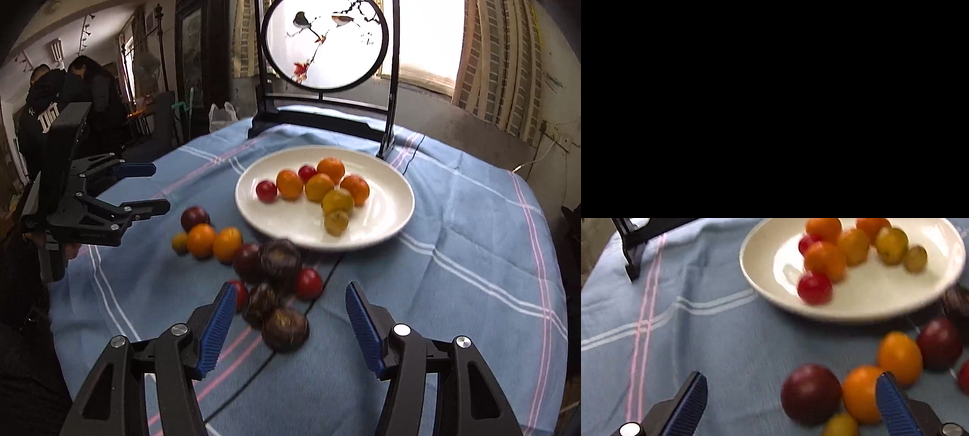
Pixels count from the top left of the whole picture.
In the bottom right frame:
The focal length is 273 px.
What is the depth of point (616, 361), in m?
0.25
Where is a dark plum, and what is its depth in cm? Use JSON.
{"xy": [810, 394], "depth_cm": 16.3}
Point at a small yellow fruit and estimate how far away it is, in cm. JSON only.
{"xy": [839, 434], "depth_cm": 15.1}
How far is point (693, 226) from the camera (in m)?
0.47
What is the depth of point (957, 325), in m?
0.18
